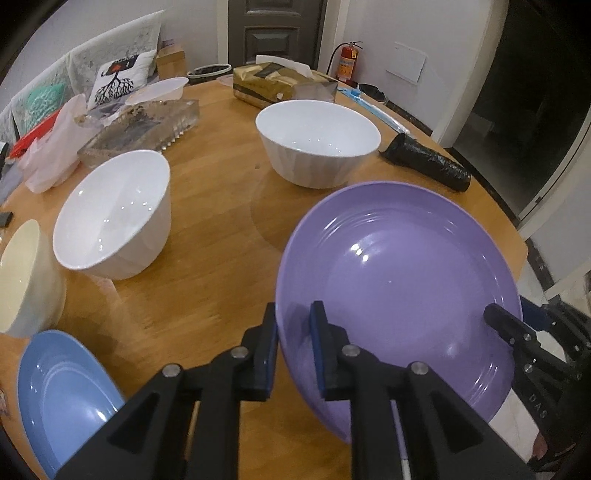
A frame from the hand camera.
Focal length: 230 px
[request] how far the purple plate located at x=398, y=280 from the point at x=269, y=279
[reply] I get 4 in.
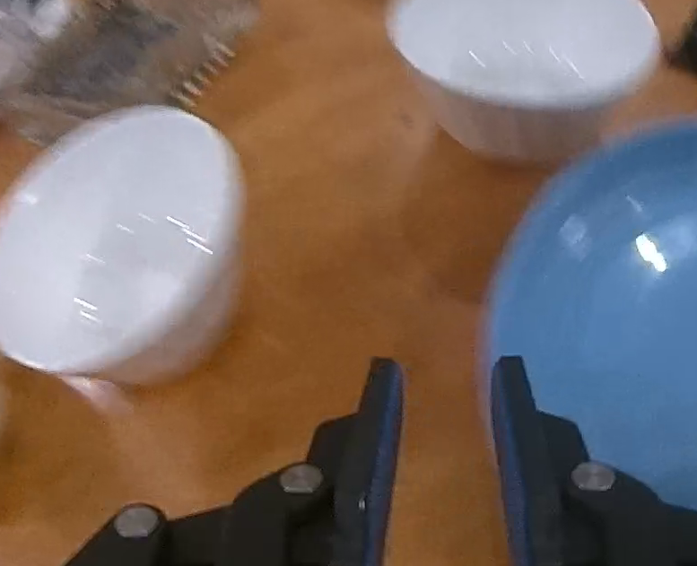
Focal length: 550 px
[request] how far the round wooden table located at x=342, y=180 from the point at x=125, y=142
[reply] I get 4 in.
